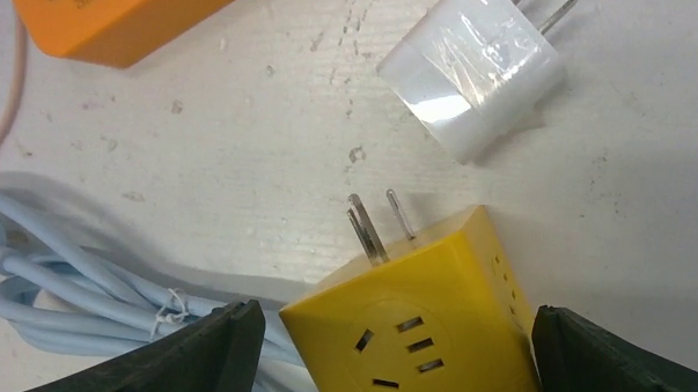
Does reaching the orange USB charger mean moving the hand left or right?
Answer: left
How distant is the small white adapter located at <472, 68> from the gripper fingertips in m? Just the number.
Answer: 0.074
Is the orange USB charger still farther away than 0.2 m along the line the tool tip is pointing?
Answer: No.
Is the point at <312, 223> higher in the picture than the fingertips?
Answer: Yes.
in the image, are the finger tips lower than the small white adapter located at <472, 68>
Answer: Yes.
